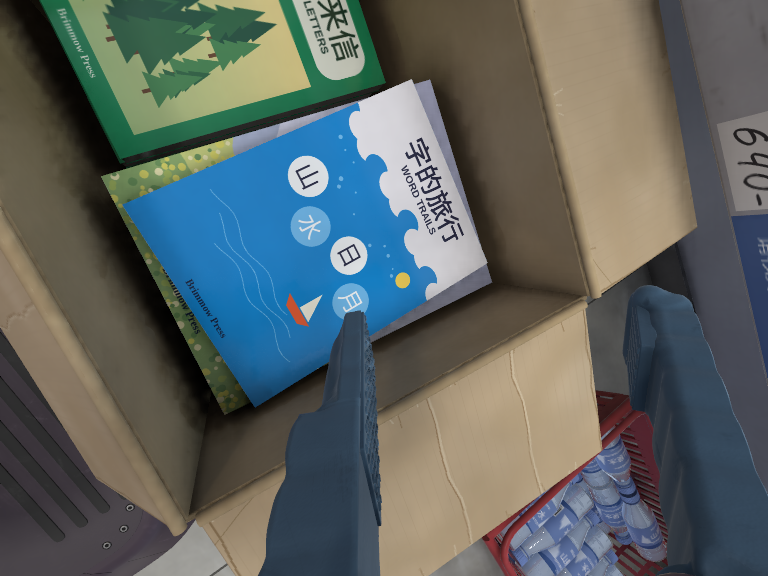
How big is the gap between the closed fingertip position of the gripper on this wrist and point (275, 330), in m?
0.116

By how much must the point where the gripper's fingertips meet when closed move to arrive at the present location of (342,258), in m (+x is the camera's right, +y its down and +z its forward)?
(-0.025, -0.050, 0.102)

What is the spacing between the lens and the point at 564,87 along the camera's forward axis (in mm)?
253

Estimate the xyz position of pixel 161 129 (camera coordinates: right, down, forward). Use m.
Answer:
(-0.178, -0.127, 0.312)

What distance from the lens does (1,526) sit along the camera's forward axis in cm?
36.8

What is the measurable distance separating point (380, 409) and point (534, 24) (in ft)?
0.827

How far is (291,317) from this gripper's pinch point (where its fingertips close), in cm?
11.2

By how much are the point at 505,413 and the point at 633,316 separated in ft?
0.456

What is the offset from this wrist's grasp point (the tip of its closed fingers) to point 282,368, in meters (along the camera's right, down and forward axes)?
(-0.070, 0.034, 0.094)

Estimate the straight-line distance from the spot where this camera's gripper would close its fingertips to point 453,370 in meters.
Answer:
0.078

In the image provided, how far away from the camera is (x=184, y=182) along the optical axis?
0.261 metres

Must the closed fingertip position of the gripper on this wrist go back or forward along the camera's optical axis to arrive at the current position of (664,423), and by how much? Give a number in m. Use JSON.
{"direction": "back", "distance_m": 0.082}

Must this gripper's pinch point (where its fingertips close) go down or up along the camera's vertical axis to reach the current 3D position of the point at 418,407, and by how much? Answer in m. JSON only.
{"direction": "down", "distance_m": 0.048}

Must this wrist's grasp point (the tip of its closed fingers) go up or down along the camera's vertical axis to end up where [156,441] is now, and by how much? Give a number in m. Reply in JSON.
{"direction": "down", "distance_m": 0.055}

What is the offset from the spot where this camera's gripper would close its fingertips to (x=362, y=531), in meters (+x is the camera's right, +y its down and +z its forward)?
(0.002, 0.033, -0.107)

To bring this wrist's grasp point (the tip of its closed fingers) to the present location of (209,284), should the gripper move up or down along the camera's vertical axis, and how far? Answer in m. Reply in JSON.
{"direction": "up", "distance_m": 0.029}

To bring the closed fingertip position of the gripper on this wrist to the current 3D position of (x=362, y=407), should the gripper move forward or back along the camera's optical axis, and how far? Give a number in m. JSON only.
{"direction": "back", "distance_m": 0.072}

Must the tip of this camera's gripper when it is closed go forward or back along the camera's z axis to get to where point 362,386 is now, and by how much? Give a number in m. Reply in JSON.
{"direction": "back", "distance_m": 0.062}

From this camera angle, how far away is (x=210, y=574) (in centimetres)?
63.6

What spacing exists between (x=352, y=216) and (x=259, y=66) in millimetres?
159
